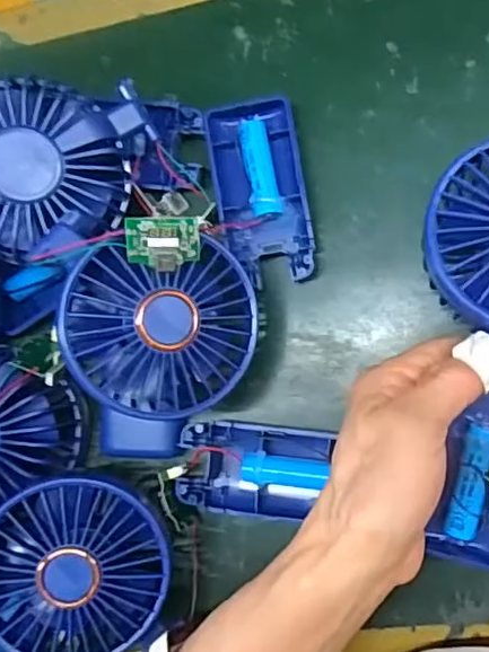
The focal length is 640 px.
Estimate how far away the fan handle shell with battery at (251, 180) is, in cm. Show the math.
Endpoints: (227, 105), (260, 288)
Physical size: about 9.5 cm
Apparent size = sqrt((260 - 227)^2 + (288 - 105)^2) = 186 px
Depth = focal length * physical size / apparent size = 640 * 9.5 / 186 = 32.7 cm
